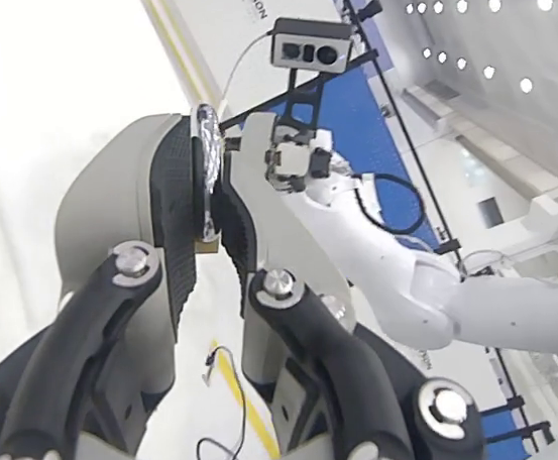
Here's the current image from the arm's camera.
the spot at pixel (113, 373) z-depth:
85 millimeters
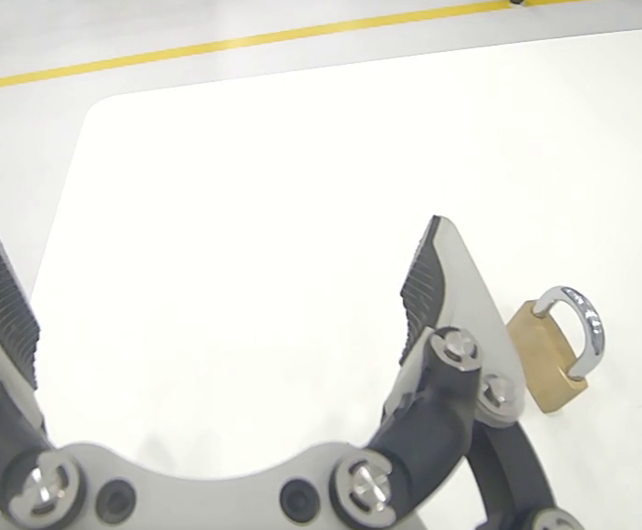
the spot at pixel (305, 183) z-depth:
337 millimeters
